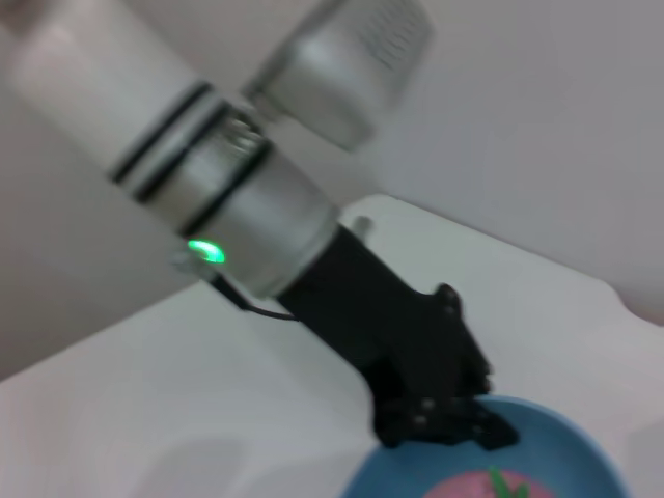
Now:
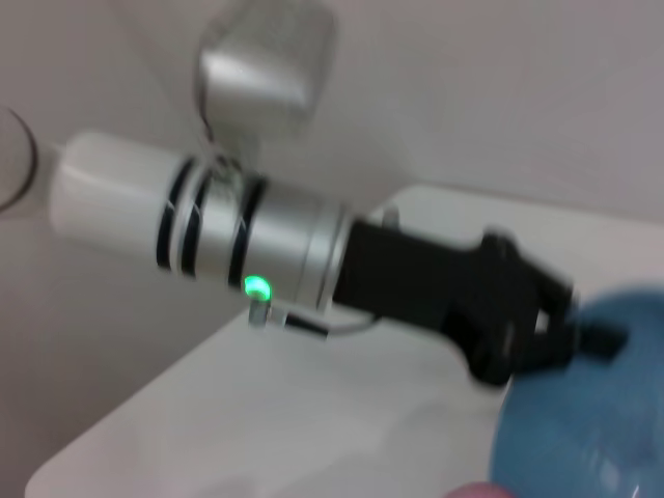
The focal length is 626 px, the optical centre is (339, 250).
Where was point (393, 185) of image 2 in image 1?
[365, 185]
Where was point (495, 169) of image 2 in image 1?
[464, 192]
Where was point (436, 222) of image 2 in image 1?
[399, 230]
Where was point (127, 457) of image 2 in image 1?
[58, 407]
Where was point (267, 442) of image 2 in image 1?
[201, 417]
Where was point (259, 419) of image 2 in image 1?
[197, 393]
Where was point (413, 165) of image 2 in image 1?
[387, 170]
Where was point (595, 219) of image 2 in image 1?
[547, 257]
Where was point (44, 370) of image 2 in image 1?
out of view
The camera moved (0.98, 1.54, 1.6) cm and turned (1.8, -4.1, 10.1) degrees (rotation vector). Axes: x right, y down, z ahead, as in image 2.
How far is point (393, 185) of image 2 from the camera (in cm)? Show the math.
Same point in image 1: (365, 185)
Lens distortion: small
Without the rotation = (365, 185) rotated by (-1.8, 4.1, -10.1) degrees = (400, 197)
Parallax in y = 197 - 185 = 12 px
Pixels from centre = 197 - 250 = -53 px
Depth = (focal length * move down - pixels from centre * move ahead) / parallax = (626 * 1.54 - (-53) * 1.6) / 12 = (964.04 - (-84.8)) / 12 = 1048.84 / 12 = 87.4 cm
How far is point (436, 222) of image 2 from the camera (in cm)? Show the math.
Same point in image 1: (399, 230)
Lens distortion: small
Without the rotation = (399, 230) rotated by (-1.8, 4.1, -10.1) degrees = (442, 235)
Parallax in y = 235 - 222 = 13 px
Pixels from centre = 235 - 250 = -15 px
Depth = (focal length * move down - pixels from centre * move ahead) / parallax = (626 * 1.54 - (-15) * 1.6) / 13 = (964.04 - (-24)) / 13 = 988.04 / 13 = 76.0 cm
